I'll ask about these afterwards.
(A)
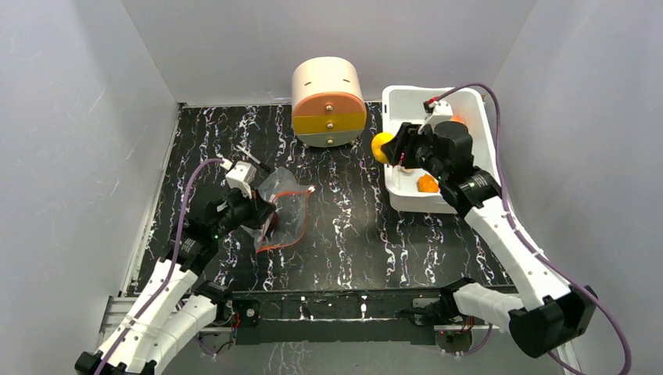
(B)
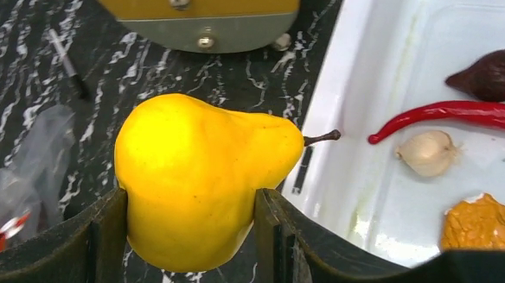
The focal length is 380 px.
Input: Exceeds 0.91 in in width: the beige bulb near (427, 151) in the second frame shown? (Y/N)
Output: Y
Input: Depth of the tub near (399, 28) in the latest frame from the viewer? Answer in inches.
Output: 16.6 in
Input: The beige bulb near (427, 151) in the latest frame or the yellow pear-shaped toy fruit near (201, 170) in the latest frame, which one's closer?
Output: the yellow pear-shaped toy fruit
